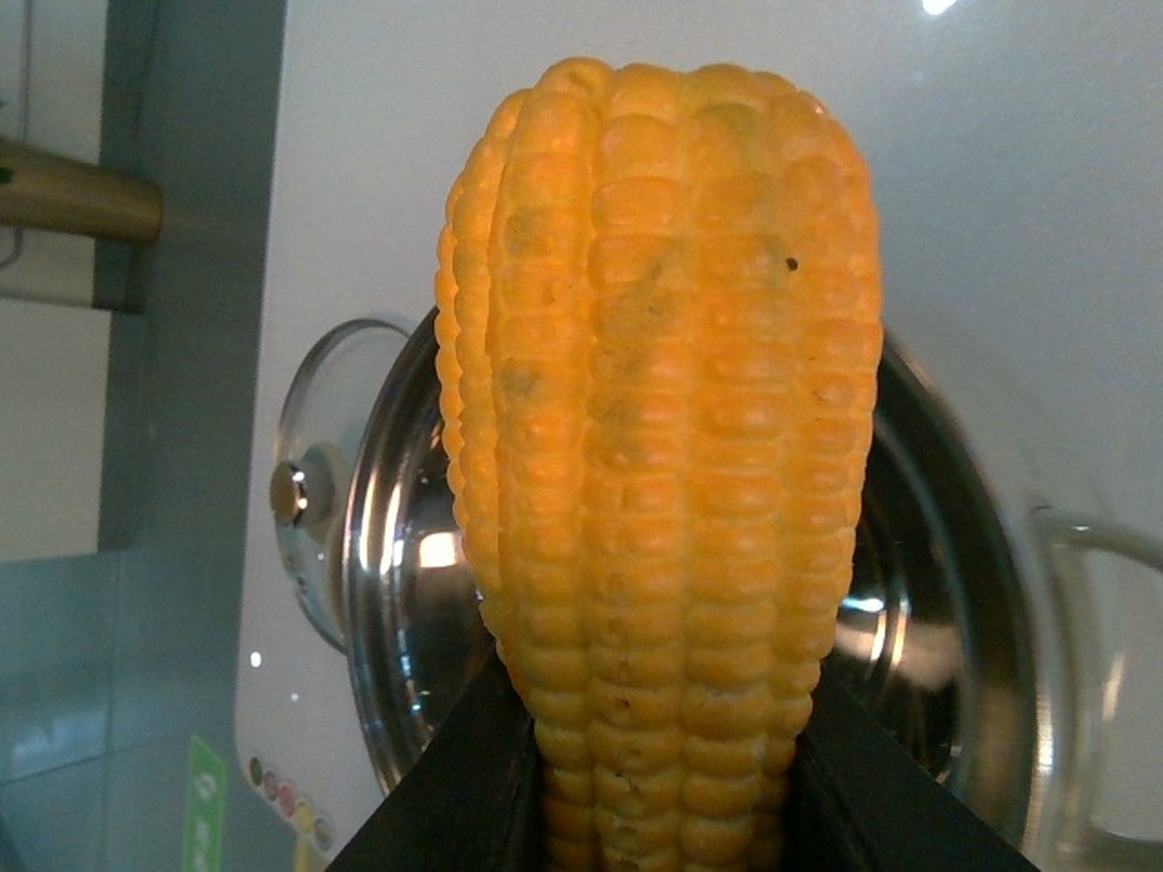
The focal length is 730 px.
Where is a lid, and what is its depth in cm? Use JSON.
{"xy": [337, 382], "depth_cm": 52.3}
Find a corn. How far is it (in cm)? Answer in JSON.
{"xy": [660, 273], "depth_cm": 6.4}
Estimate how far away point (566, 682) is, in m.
0.070
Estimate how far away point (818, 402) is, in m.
0.066
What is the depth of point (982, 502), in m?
0.149
